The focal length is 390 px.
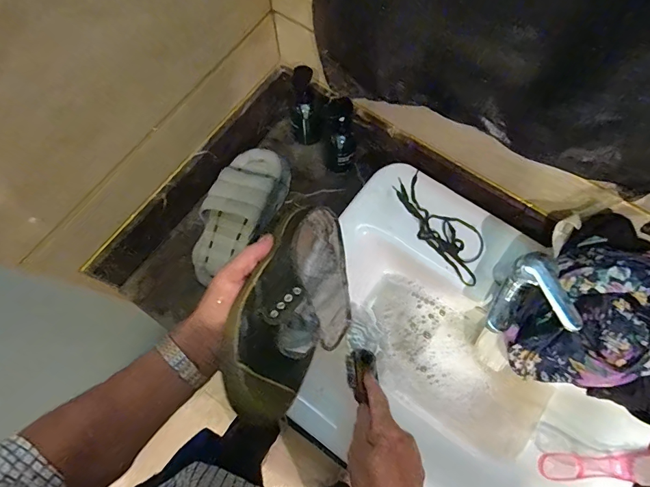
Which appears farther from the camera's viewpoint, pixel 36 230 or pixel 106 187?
pixel 106 187

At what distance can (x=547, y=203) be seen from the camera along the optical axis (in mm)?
646

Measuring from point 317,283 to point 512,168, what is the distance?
0.42m

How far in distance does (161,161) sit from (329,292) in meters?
0.40

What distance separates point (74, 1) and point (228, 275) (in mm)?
354

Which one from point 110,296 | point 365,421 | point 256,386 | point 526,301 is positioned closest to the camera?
point 256,386

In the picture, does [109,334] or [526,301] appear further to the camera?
[109,334]

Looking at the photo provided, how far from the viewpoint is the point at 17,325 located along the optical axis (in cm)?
62.8

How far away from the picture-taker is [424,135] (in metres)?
0.73

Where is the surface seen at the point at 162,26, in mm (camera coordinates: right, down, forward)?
(-221, -295, 527)

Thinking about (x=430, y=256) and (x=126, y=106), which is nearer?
(x=126, y=106)

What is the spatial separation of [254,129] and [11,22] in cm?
45.0

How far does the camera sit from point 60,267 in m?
0.62

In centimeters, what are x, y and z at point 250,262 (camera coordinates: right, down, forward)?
(-8.4, 2.1, 44.1)

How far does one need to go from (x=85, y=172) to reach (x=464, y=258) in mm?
592

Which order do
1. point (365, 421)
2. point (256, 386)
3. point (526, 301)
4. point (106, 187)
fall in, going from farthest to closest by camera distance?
point (106, 187), point (526, 301), point (365, 421), point (256, 386)

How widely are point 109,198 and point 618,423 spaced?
84.7 cm

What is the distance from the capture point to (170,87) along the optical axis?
1.956 ft

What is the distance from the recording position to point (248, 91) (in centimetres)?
75.5

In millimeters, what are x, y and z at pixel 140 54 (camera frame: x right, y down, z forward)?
(-251, -258, 529)

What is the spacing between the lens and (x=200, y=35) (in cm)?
58.9

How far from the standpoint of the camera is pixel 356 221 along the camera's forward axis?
66.4cm

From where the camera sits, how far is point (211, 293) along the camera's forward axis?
0.43 metres
